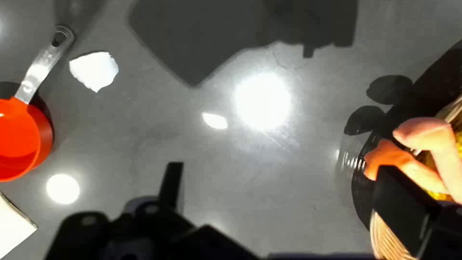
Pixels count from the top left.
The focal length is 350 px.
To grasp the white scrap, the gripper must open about 4.2 cm.
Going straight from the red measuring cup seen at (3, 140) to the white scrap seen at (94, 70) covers 12.6 cm.
